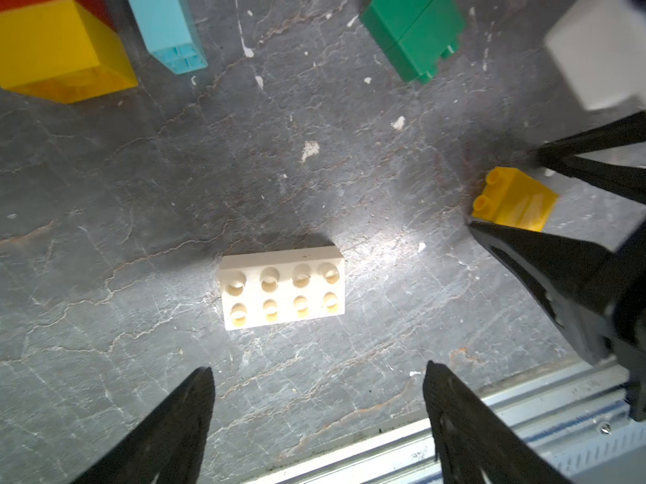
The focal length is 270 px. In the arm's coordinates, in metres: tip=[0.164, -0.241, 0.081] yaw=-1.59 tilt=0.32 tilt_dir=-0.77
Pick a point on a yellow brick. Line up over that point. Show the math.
Yellow brick: pixel (515, 202)
Where the gripper would land: (299, 312)
Offset right in the picture ≈ 0.129 m
Offset up in the picture ≈ 0.048 m
Picture right, in the arm's axes = (cos(yaw), sin(yaw)) = (cos(-1.59), sin(-1.59)) = (-0.019, -1.000)
Picture up, in the arm's axes = (-sin(yaw), cos(yaw)) = (1.000, -0.019)
Move = offset right · picture right + offset up · picture up = 0.129 · (-0.019, -1.000) + 0.048 · (1.000, -0.019) = (0.046, -0.130) m
New position = tip + move = (0.164, -0.241) + (0.046, -0.130) = (0.210, -0.371) m
Distance to move = √(0.046² + (-0.130)²) = 0.138 m
Lined up before the move (within 0.02 m)? 0.138 ≥ 0.02, so no
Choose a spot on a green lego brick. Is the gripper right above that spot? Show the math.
Green lego brick: pixel (389, 17)
Where the gripper would land: (299, 312)
Offset right in the picture ≈ 0.044 m
Offset up in the picture ≈ 0.131 m
Picture right, in the arm's axes = (cos(yaw), sin(yaw)) = (cos(-1.59), sin(-1.59)) = (-0.019, -1.000)
Picture up, in the arm's axes = (-sin(yaw), cos(yaw)) = (1.000, -0.019)
Move = offset right · picture right + offset up · picture up = 0.044 · (-0.019, -1.000) + 0.131 · (1.000, -0.019) = (0.130, -0.046) m
New position = tip + move = (0.164, -0.241) + (0.130, -0.046) = (0.294, -0.287) m
Distance to move = √(0.130² + (-0.046)²) = 0.138 m
Lined up (within 0.02 m)? 0.138 ≥ 0.02, so no
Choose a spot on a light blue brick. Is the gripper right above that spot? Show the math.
Light blue brick: pixel (165, 21)
Where the gripper would land: (299, 312)
Offset right in the picture ≈ -0.046 m
Offset up in the picture ≈ 0.116 m
Picture right, in the arm's axes = (cos(yaw), sin(yaw)) = (cos(-1.59), sin(-1.59)) = (-0.019, -1.000)
Picture up, in the arm's axes = (-sin(yaw), cos(yaw)) = (1.000, -0.019)
Move = offset right · picture right + offset up · picture up = -0.046 · (-0.019, -1.000) + 0.116 · (1.000, -0.019) = (0.117, 0.044) m
New position = tip + move = (0.164, -0.241) + (0.117, 0.044) = (0.281, -0.197) m
Distance to move = √(0.117² + 0.044²) = 0.125 m
Lined up (within 0.02 m)? 0.125 ≥ 0.02, so no
